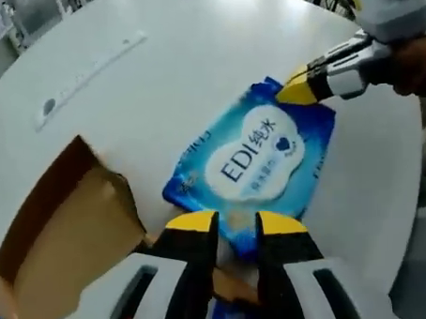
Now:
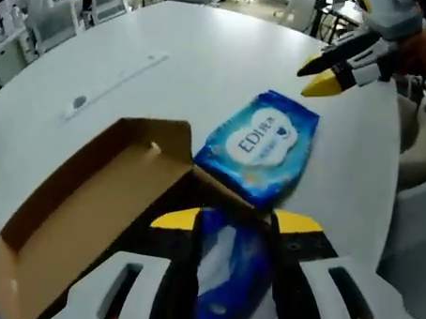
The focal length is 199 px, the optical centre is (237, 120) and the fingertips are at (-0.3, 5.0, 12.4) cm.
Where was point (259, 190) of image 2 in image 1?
[249, 239]
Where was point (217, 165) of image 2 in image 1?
[192, 203]
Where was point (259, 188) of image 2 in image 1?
[249, 235]
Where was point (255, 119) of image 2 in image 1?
[247, 125]
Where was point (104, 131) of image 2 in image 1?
[63, 152]
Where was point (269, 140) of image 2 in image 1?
[265, 159]
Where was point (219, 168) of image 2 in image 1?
[194, 207]
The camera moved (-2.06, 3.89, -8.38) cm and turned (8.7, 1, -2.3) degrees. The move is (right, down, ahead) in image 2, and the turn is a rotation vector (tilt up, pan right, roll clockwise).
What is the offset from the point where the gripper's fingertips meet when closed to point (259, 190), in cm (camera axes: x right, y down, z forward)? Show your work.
Same point in image 1: (249, 239)
Lens distortion: too large to triangulate
Depth ≈ 20.8 cm
Right of the camera ≈ 2.4 cm
Down from the camera ≈ 7.8 cm
Offset = (right, down, depth) - fingertips = (2.4, 7.8, 20.8) - (-0.3, 5.0, 12.4) = (2.7, 2.8, 8.4) cm
Between the fingers? no
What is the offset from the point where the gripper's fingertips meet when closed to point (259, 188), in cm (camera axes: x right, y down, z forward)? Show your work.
Same point in image 1: (249, 235)
Lens distortion: too large to triangulate
Depth ≈ 21.1 cm
Right of the camera ≈ 2.4 cm
Down from the camera ≈ 7.6 cm
Offset = (right, down, depth) - fingertips = (2.4, 7.6, 21.1) - (-0.3, 5.0, 12.4) = (2.7, 2.6, 8.7) cm
Between the fingers? no
